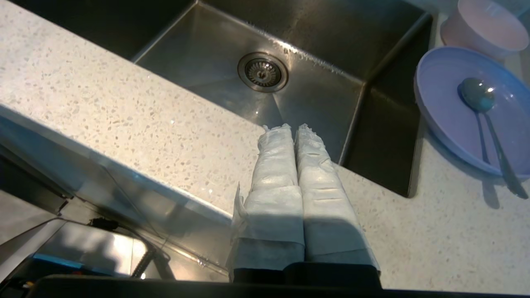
the drain strainer_width	12 centimetres
estimated depth of the small shiny metal spoon	37 centimetres
